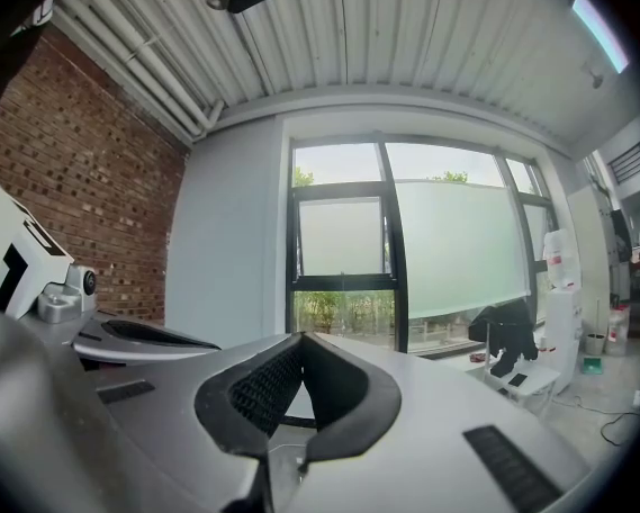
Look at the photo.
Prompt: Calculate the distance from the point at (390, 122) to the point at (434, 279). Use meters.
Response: It's about 1.487 meters.

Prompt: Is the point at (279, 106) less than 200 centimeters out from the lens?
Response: Yep.

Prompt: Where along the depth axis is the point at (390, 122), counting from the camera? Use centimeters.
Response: Depth: 132.4 centimeters.

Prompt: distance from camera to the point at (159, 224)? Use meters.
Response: 1.085 meters, roughly.

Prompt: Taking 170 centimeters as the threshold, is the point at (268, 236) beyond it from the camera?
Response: Nope.

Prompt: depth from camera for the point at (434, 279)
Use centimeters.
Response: Looks like 126.0 centimeters.

